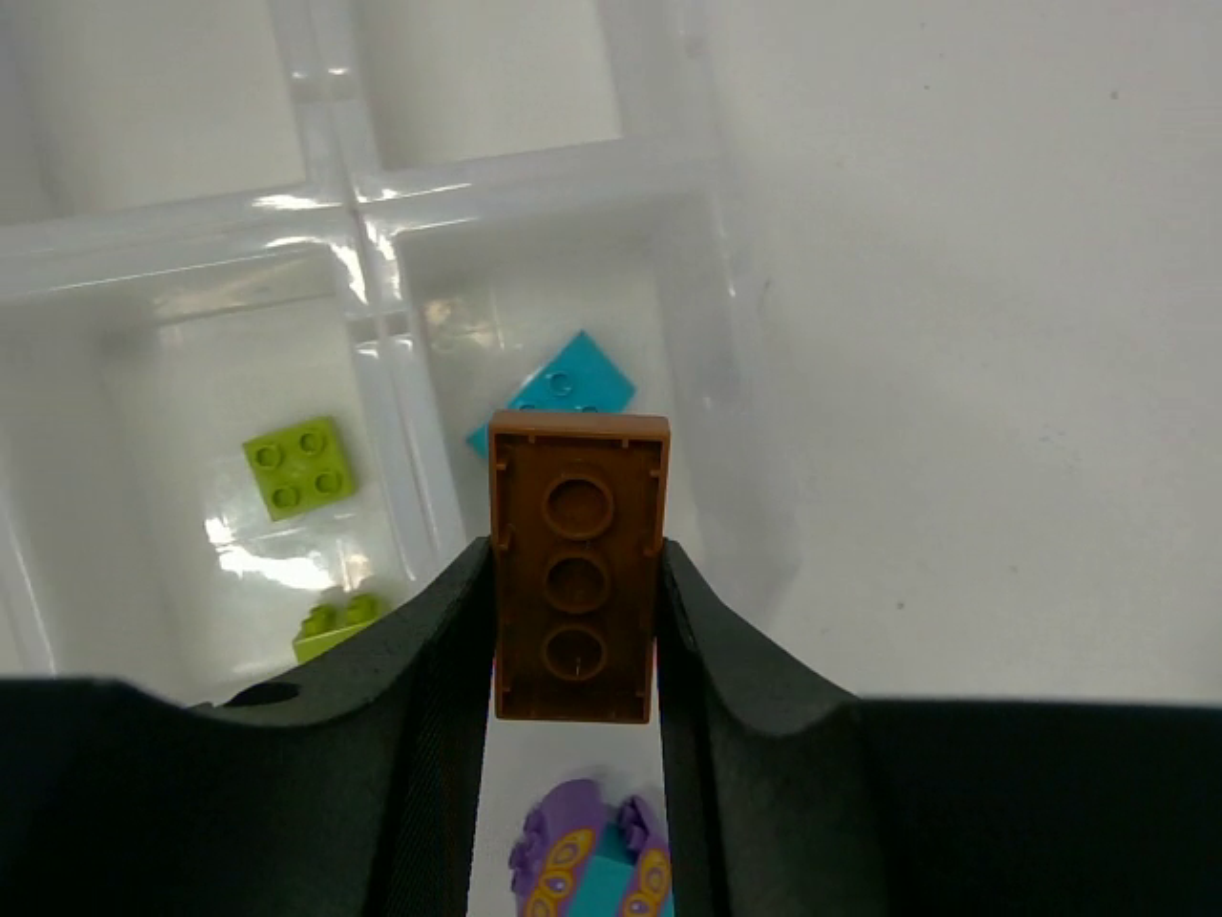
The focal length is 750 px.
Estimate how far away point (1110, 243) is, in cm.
36.3
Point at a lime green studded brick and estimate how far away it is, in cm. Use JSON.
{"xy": [298, 463], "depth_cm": 27.8}
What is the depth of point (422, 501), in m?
0.234
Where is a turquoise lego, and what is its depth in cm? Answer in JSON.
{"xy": [579, 381], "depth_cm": 27.7}
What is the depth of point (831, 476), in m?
0.344
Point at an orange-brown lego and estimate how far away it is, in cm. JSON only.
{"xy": [579, 478], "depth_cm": 12.8}
